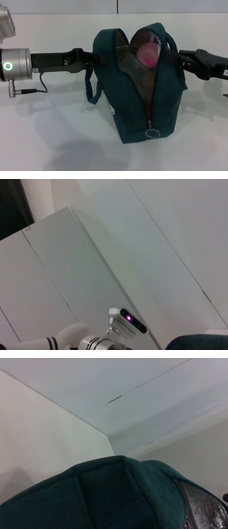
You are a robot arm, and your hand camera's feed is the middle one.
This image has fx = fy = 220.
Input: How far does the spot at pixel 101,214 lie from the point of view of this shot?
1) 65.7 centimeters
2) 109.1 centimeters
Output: 2
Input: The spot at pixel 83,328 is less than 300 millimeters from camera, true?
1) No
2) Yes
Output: 1
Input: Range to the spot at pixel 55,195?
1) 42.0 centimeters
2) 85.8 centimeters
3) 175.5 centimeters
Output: 3
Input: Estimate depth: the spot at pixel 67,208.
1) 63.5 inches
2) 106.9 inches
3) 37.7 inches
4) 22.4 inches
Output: 1
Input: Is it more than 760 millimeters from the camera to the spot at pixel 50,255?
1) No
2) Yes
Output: 2
